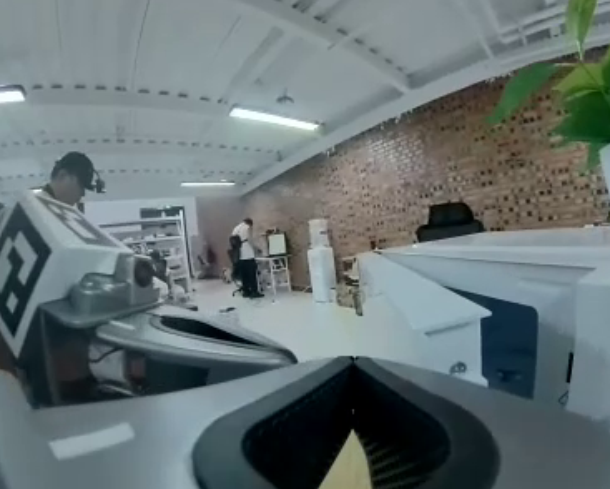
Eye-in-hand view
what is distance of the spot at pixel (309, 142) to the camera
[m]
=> Approx. 4.27 meters.
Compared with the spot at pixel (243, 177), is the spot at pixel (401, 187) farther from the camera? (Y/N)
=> N.
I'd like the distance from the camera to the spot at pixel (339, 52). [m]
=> Approx. 2.02 meters.
